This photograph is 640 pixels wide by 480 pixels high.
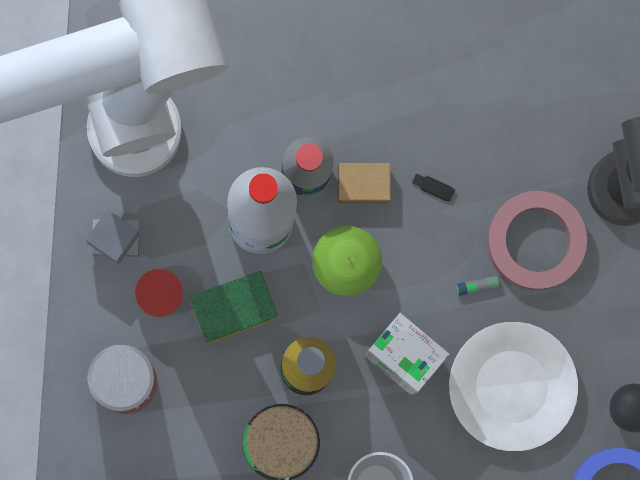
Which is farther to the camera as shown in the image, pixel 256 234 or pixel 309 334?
pixel 309 334

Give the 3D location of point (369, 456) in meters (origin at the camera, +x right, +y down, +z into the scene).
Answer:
(0.056, 0.245, 2.543)

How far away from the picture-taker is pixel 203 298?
2.603m

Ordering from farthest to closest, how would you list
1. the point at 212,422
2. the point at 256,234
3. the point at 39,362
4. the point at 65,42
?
the point at 39,362
the point at 212,422
the point at 256,234
the point at 65,42

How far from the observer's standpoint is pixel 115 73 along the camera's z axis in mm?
2173

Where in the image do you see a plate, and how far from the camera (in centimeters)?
[513, 386], 263.2 centimeters

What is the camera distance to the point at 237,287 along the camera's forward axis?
260.6 centimetres

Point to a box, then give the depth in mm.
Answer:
[406,354], 2537 mm

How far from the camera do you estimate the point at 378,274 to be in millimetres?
2598

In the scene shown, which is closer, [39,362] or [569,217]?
[569,217]

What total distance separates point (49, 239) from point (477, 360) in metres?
1.047

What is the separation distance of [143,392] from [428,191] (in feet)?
1.380

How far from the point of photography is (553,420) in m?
2.619

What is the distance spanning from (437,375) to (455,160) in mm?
255

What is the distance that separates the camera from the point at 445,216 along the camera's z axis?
104.54 inches

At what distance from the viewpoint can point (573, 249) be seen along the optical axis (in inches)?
103.62

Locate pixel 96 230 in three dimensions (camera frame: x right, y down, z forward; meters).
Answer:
(-0.255, -0.011, 2.571)

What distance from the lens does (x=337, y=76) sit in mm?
2669

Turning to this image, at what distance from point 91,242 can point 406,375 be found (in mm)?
390
